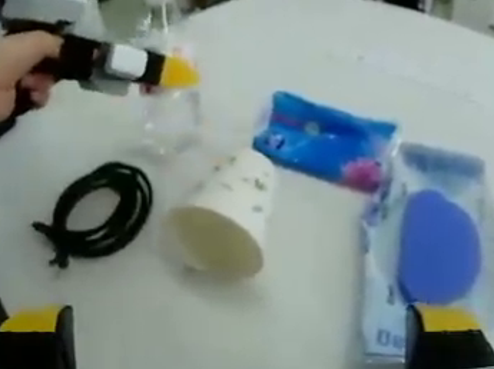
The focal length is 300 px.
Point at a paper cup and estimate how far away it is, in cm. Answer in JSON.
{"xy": [219, 226], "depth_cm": 17.6}
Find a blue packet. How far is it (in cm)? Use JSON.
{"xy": [321, 140], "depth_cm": 28.5}
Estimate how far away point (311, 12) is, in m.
0.717
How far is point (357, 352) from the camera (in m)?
0.160
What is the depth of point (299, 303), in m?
0.192
